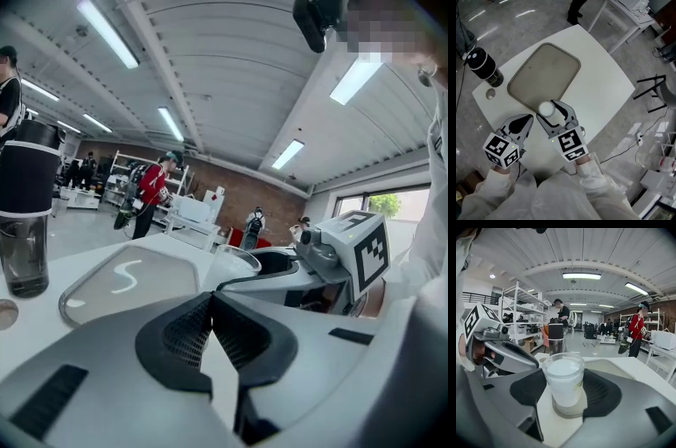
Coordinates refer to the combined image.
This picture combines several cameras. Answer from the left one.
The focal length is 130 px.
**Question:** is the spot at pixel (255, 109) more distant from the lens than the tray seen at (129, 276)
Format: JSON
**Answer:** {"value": true}

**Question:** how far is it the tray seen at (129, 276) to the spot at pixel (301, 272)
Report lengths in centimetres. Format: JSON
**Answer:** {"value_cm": 35.2}

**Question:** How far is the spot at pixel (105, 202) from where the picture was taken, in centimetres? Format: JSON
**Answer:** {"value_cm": 374.2}

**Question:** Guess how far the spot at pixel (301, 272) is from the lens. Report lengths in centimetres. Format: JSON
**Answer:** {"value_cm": 12.2}

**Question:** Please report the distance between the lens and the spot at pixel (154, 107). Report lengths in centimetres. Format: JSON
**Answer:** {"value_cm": 233.7}

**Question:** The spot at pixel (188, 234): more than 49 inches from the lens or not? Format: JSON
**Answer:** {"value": true}

